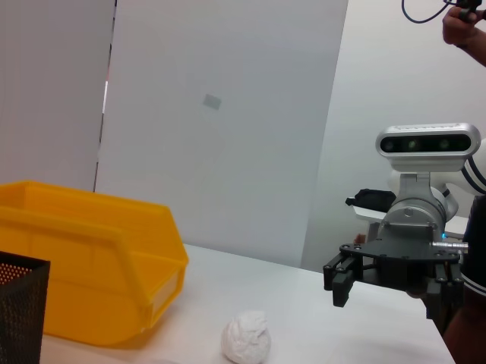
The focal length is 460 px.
the surface at (65, 184) z-depth: 31 inches
nearest pick (the yellow trash can at (91, 265), the surface at (81, 43)): the yellow trash can at (91, 265)
est. distance the surface at (207, 54) to the surface at (170, 285): 18 inches
the paper ball at (247, 337) distance from lens: 19 inches
the surface at (207, 54) z-depth: 32 inches
